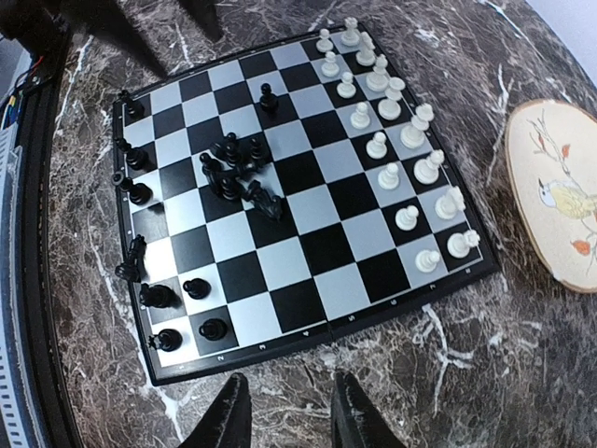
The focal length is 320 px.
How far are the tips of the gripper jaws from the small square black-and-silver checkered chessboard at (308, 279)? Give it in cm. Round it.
~13 cm
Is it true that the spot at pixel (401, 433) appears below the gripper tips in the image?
yes
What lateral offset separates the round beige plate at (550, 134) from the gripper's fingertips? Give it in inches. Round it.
right: 10 in
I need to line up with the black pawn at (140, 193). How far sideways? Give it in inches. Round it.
left: 5 in
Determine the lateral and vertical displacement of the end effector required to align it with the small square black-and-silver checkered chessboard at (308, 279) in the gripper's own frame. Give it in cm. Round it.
right: 1 cm, down: 4 cm
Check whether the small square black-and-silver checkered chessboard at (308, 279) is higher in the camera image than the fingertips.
yes
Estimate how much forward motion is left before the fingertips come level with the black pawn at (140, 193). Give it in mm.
~167 mm
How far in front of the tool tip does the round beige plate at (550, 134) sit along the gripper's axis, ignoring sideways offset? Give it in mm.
~197 mm
